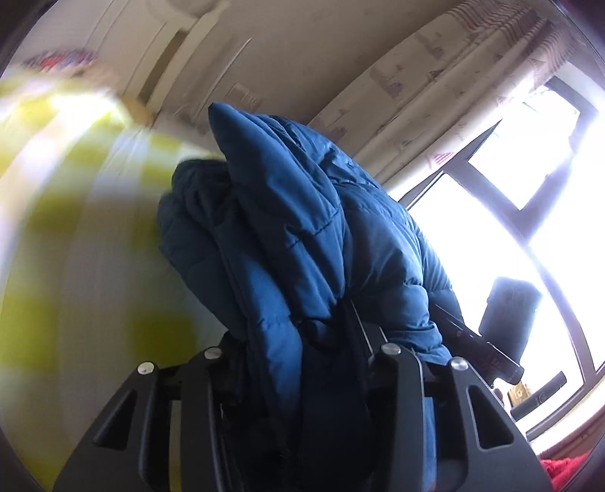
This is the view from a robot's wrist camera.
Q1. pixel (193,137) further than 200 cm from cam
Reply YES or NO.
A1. NO

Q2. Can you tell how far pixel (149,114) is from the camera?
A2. about 67.5 cm

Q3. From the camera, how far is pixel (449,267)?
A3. about 100.1 cm

